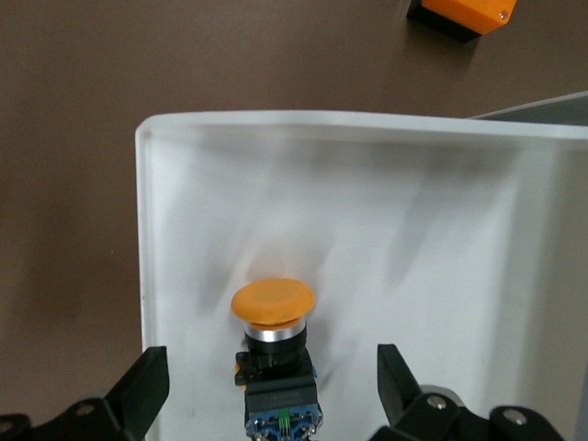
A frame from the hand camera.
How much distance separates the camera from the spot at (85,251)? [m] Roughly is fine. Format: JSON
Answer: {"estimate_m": 0.36}
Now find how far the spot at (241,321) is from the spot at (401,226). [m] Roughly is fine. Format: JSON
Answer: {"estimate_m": 0.10}
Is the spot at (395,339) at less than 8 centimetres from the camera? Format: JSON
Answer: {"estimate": false}
